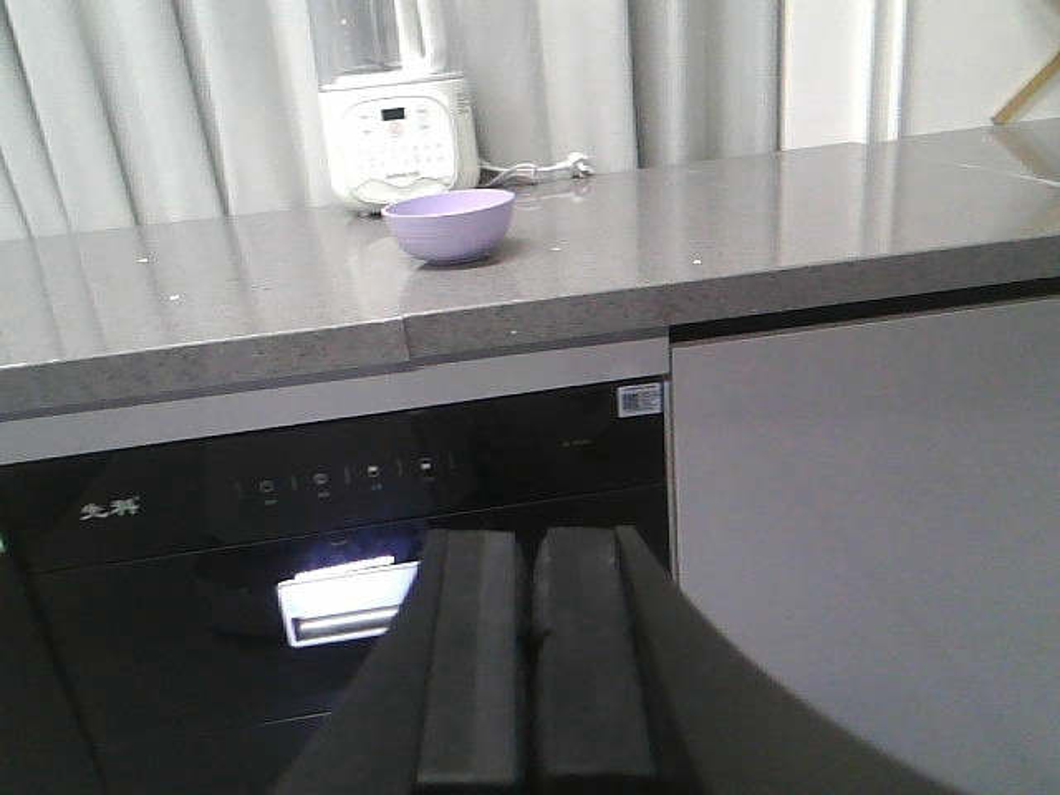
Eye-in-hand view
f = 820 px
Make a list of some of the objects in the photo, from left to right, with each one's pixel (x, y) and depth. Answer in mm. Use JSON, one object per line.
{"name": "white curtain", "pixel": [115, 113], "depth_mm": 1225}
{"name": "black built-in appliance", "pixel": [154, 573], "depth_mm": 758}
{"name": "white blender", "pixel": [395, 103], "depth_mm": 1048}
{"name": "purple bowl", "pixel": [456, 226], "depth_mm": 774}
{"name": "white power cord", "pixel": [577, 164], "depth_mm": 1256}

